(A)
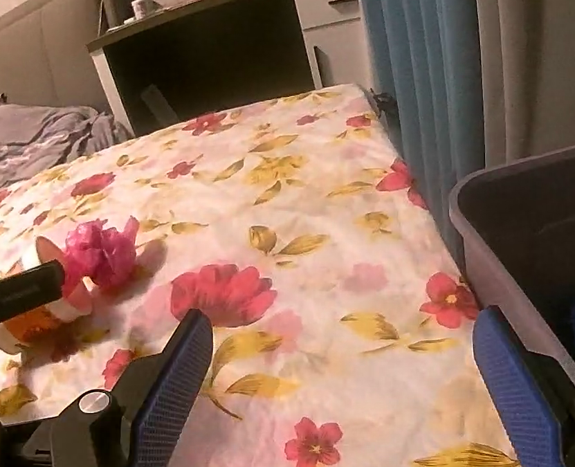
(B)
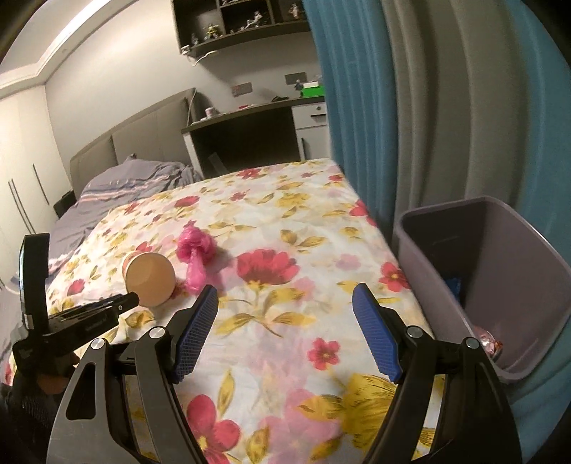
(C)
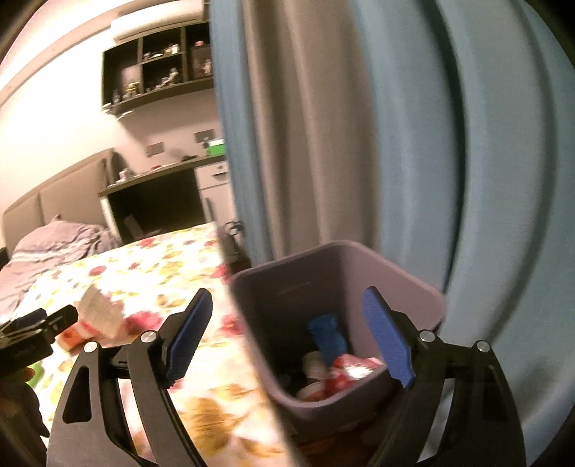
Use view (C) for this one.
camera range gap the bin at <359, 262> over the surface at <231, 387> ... 17.3 centimetres
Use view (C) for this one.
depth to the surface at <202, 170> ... 129.9 centimetres
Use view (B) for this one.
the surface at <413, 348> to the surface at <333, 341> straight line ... 12.5 centimetres
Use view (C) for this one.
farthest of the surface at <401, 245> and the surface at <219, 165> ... the surface at <219, 165>
